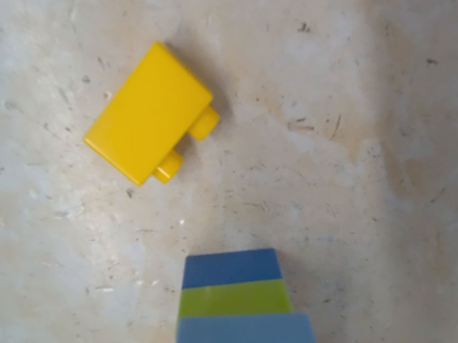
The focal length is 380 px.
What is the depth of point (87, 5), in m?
0.102
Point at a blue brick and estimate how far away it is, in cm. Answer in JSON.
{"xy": [244, 266], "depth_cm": 12.2}
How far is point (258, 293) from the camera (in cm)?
10.9
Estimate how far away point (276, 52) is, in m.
0.110
